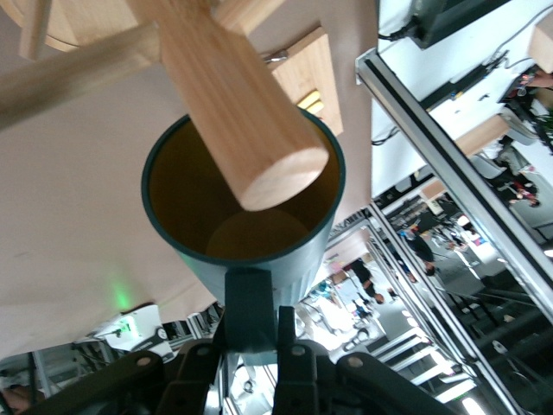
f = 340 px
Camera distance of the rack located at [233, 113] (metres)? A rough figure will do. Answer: Maybe 0.08 metres.
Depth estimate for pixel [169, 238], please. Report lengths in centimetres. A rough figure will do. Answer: 12 centimetres, roughly.
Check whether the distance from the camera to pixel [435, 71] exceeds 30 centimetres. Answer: Yes.
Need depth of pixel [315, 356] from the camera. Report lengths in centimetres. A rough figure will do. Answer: 12 centimetres from the camera.
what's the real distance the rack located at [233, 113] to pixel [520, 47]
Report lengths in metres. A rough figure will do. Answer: My estimate is 1.25 metres.
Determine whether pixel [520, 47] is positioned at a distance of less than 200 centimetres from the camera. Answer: Yes.
